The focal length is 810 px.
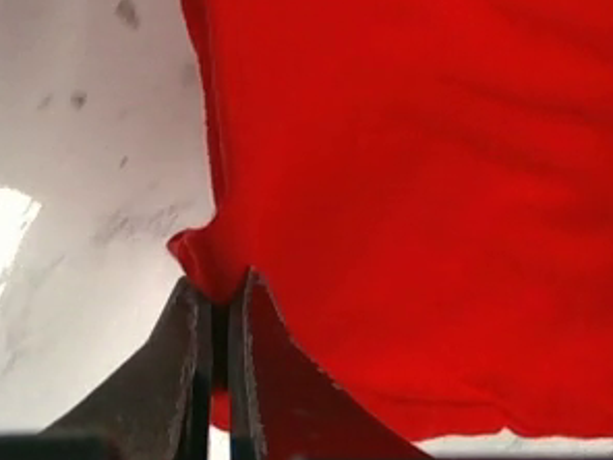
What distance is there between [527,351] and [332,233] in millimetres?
98

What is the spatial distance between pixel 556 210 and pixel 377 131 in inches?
3.15

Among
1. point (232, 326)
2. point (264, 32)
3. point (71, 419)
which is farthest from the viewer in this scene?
point (264, 32)

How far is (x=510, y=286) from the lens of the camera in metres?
0.302

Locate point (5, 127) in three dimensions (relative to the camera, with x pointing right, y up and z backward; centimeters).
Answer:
(-9.7, 3.3, -25.3)

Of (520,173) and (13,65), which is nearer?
(13,65)

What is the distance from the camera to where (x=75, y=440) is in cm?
3.5

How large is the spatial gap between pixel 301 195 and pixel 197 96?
63 mm

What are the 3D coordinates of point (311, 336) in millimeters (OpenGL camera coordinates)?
(1, -35, -269)

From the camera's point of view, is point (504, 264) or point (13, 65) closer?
point (13, 65)

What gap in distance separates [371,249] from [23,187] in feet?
0.385

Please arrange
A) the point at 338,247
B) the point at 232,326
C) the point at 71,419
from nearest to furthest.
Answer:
the point at 71,419 → the point at 232,326 → the point at 338,247

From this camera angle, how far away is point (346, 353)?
27.7 cm

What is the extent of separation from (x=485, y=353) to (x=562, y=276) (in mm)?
40

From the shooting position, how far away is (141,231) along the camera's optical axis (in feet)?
0.952

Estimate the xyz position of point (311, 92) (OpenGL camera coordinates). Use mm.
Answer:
(1, 43, -250)

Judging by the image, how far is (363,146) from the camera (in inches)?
10.35

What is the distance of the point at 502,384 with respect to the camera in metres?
0.310

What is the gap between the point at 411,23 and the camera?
26.0cm

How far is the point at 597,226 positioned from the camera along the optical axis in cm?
31.0

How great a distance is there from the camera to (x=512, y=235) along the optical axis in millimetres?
297

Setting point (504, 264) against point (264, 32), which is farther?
point (504, 264)

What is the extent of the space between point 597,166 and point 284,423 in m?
0.249
